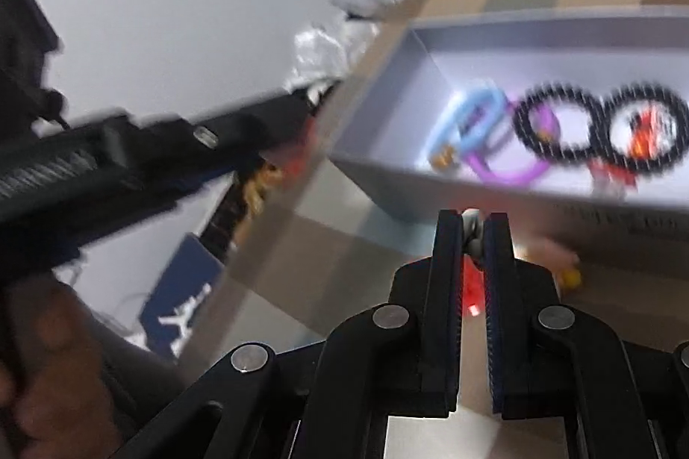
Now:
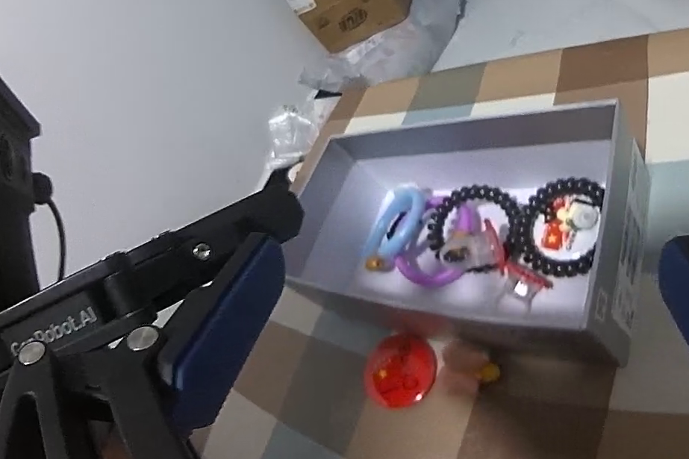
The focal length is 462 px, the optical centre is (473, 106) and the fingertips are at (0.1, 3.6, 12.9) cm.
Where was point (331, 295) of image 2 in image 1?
[400, 179]
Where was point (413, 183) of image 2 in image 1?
[490, 79]
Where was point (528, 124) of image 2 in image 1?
[617, 27]
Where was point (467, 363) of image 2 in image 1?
[554, 262]
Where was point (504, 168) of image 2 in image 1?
[587, 71]
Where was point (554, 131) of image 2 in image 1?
[644, 37]
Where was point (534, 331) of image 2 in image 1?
[645, 217]
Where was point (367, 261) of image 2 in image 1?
[433, 156]
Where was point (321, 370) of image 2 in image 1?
[369, 272]
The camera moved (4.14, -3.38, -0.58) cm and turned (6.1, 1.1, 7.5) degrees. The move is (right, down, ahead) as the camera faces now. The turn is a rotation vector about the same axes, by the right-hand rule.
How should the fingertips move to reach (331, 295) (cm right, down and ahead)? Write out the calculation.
Same point in image 1: (400, 179)
Lens distortion: too large to triangulate
Depth ≈ 20.2 cm
Right of the camera ≈ -6.8 cm
Down from the camera ≈ 9.1 cm
Offset = (right, down, depth) − fingertips = (-6.8, 9.1, 20.2) − (0.1, 3.6, 12.9) = (-6.9, 5.5, 7.3) cm
Would closing now pinch that exact spot? no
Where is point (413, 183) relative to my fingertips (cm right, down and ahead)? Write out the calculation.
Same point in image 1: (490, 79)
Lens distortion: small
With the camera's turn undone = (490, 79) rotated by (-6.1, -1.1, -7.5) degrees = (481, 127)
Disparity in x = 481 − 413 = 68 px
Pixels from centre = 481 − 473 = 8 px
Depth = (focal length × move right − pixels from centre × move ahead) ÷ disparity = (462 × 4.14 − 8 × (-0.58)) ÷ 68 = (1912.68 − (-4.64)) ÷ 68 = 1917.32 ÷ 68 = 28.2 cm
Right of the camera = (x − centre x) × depth ÷ focal length = (413 − 473) × 28.2 ÷ 462 = -3.7 cm
Down from the camera = (y − centre y) × depth ÷ focal length = (183 − 106) × 28.2 ÷ 462 = 4.7 cm
Offset = (right, down, depth) − fingertips = (-3.7, 4.7, 28.2) − (0.1, 3.6, 12.9) = (-3.8, 1.1, 15.3) cm
Would closing now pinch that exact spot? no
